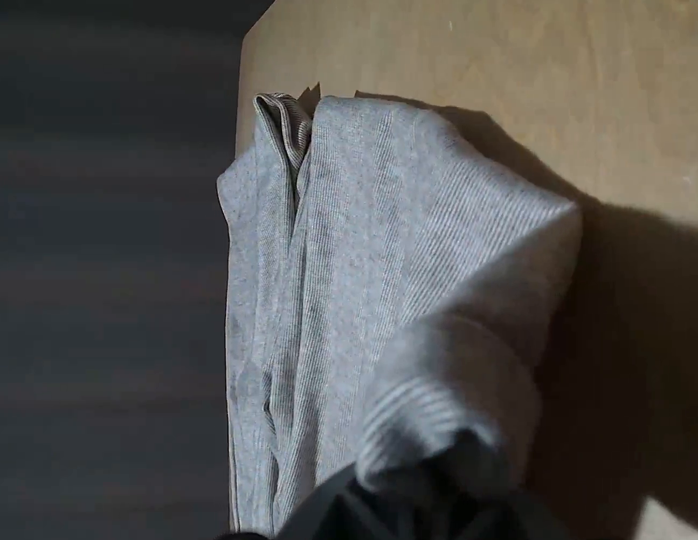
shallower of the point at (221, 169) and the point at (661, 290): the point at (661, 290)
depth to the point at (140, 486): 1146 millimetres
camera depth of the point at (244, 331): 465 millimetres
range to the point at (203, 532): 1218 millimetres
d(the point at (203, 532), the point at (164, 352)): 466 millimetres
